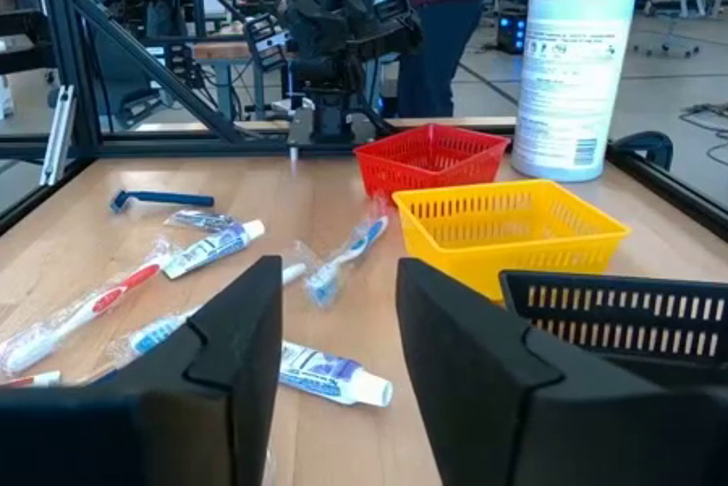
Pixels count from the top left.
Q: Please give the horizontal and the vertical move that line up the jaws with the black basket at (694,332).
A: Right: 245 millimeters, down: 144 millimeters.
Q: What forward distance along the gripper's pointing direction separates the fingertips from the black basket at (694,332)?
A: 184 millimeters.
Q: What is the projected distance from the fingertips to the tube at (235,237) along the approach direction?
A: 350 millimeters.
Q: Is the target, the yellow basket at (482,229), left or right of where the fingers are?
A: Right.
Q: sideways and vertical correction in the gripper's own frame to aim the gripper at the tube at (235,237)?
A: Left: 67 millimeters, down: 156 millimeters.
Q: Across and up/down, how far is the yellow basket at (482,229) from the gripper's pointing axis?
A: Right: 157 millimeters, down: 140 millimeters.
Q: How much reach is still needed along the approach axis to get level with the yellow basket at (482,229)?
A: 333 millimeters.
